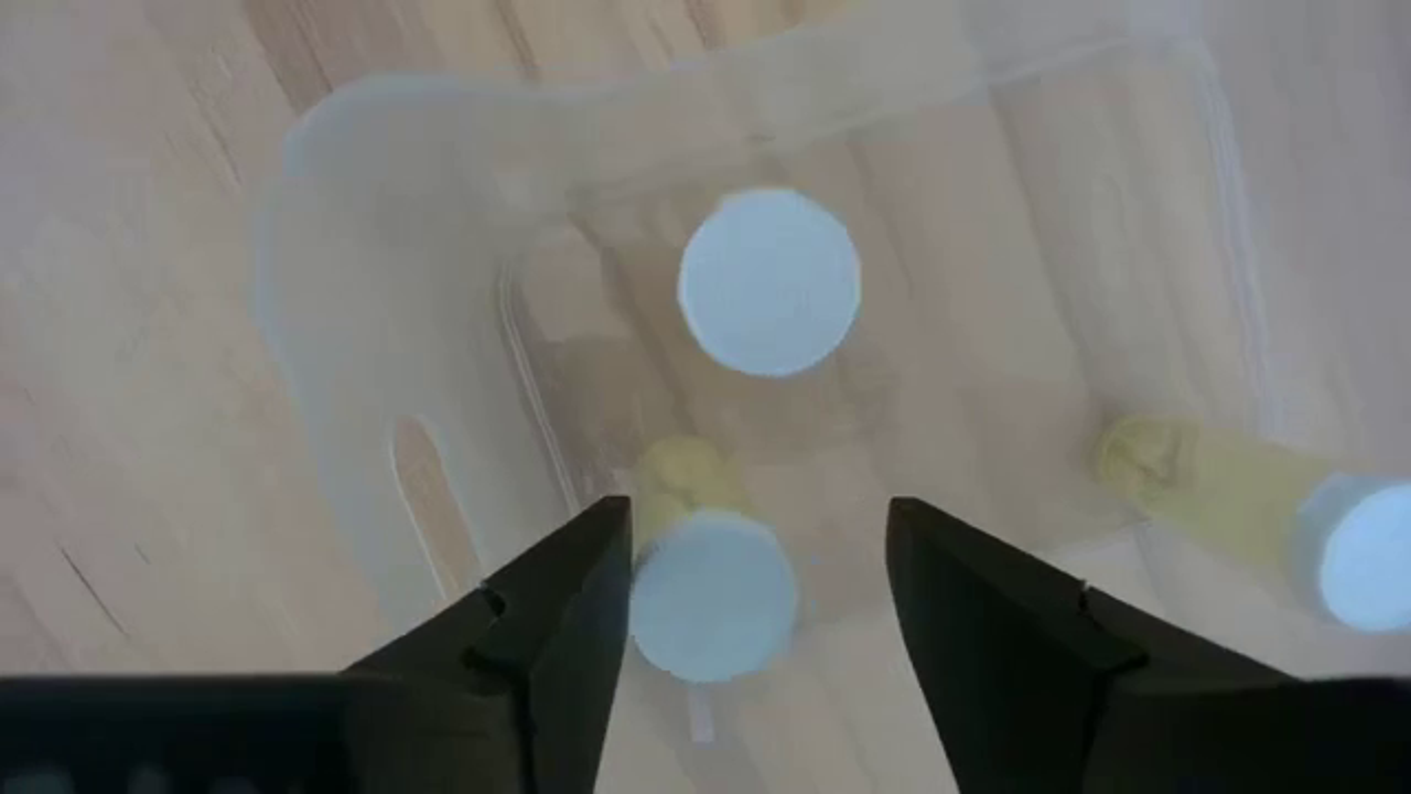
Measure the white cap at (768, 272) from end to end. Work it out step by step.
Physical span ≈ 2.6 cm
Edges: (768, 190), (768, 376)
Apparent span = 376 - 190 = 186 px
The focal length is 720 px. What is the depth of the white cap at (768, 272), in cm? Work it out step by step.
Depth = focal length × physical span / apparent span = 720 × 2.6 / 186 = 10.1 cm
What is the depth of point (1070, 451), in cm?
18.0
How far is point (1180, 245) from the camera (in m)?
0.173
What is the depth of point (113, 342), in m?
0.162
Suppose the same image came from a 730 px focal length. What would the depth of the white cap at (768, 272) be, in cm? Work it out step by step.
Depth = focal length × physical span / apparent span = 730 × 2.6 / 186 = 10.2 cm
